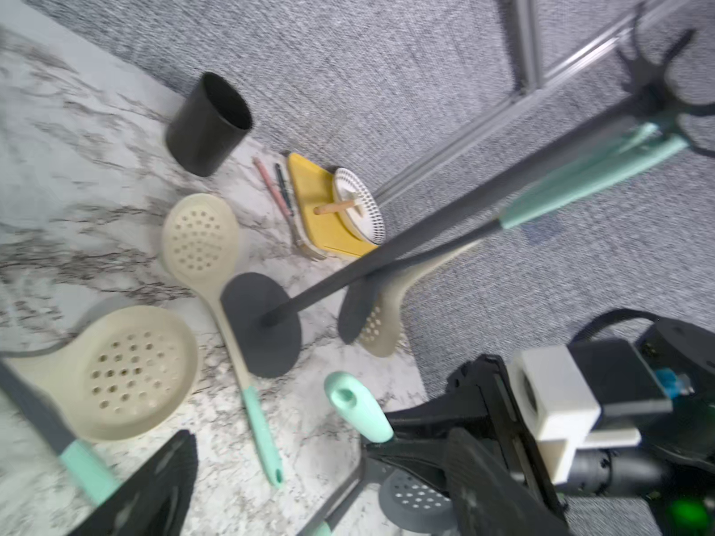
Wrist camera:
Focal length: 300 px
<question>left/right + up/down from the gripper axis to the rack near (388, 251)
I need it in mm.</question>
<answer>You'd move 68 millimetres right and 21 millimetres down.</answer>
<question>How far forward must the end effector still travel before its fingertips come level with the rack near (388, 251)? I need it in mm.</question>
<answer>195 millimetres along the approach axis.</answer>
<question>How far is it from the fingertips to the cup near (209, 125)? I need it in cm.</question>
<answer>36.8 centimetres from the fingertips.</answer>
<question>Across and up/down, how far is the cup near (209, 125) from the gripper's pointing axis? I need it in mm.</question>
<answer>Go 127 millimetres left and 74 millimetres up.</answer>
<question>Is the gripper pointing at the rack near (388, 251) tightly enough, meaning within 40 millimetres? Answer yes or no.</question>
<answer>no</answer>
